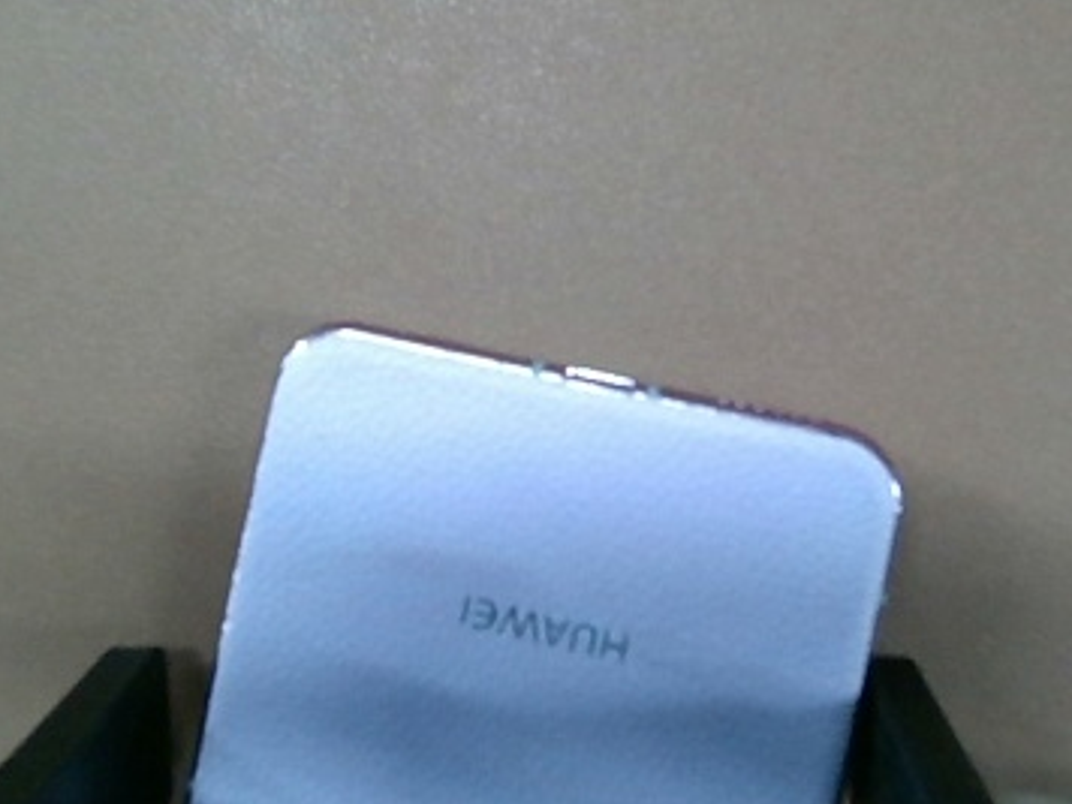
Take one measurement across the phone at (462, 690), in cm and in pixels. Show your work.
Physical size ≈ 7.2 cm
Endpoints: (220, 641), (842, 768)
Size in pixels = √((842 - 220)² + (768 - 641)²) = 635 px
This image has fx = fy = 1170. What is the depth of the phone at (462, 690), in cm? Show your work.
Depth = focal length × physical size / size in pixels = 1170 × 7.2 / 635 = 13.3 cm
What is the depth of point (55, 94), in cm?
15.1
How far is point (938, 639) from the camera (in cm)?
15.0
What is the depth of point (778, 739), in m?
0.132
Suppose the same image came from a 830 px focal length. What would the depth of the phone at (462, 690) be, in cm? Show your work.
Depth = focal length × physical size / size in pixels = 830 × 7.2 / 635 = 9.4 cm
